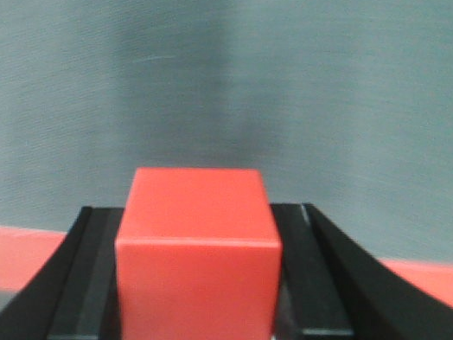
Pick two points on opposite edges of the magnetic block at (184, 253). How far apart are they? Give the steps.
Real span ≈ 3.4 cm
Opposite edges: (116, 253), (281, 253)
Apparent span = 281 − 116 = 165 px
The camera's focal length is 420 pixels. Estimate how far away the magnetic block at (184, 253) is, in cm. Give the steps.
Depth = focal length × real span / apparent span = 420 × 3.4 / 165 = 8.7 cm
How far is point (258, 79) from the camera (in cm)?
21.2
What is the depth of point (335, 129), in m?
0.206
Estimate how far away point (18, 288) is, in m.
0.215
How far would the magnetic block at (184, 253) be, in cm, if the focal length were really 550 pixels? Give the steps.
Depth = focal length × real span / apparent span = 550 × 3.4 / 165 = 11.3 cm
